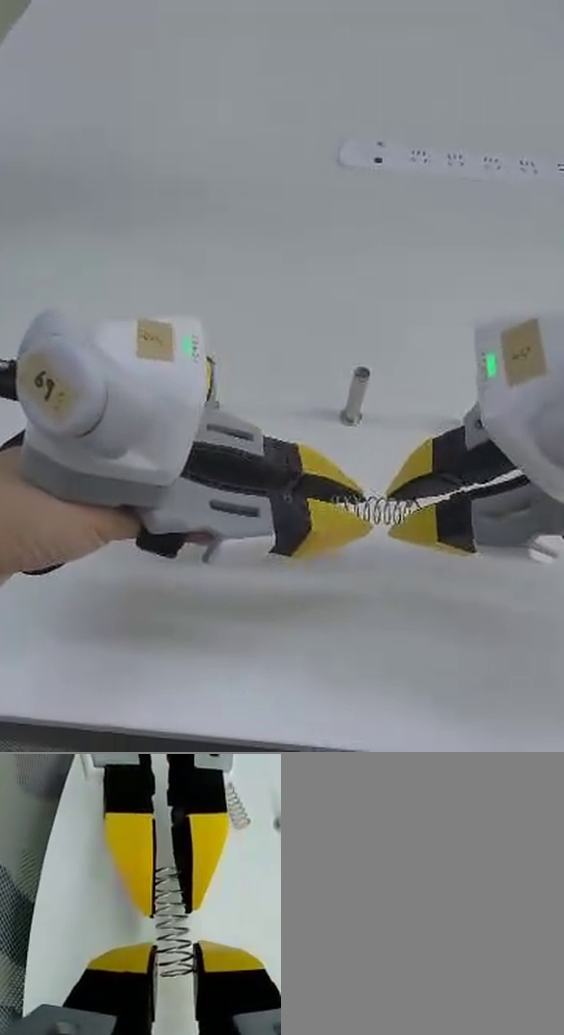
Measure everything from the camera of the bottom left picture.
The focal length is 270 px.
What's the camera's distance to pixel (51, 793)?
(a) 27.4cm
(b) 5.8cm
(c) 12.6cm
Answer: a
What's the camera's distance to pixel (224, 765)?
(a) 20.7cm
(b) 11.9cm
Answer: b
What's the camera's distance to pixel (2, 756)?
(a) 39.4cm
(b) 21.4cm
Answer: b
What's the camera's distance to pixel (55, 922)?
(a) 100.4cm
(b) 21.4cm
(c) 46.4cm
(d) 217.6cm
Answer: b
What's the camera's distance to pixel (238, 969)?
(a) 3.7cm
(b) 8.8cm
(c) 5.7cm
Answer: b
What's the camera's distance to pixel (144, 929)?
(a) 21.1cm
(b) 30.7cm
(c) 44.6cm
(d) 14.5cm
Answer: a
